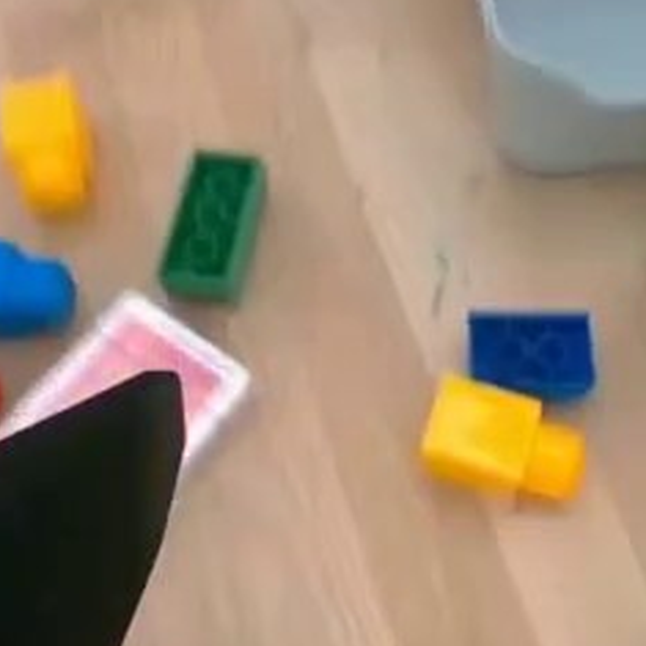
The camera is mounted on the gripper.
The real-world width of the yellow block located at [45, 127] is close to thirty-eight millimetres.
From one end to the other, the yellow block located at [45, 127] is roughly sixty-four millimetres.
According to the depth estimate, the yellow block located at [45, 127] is three hundred eighty-seven millimetres from the camera.
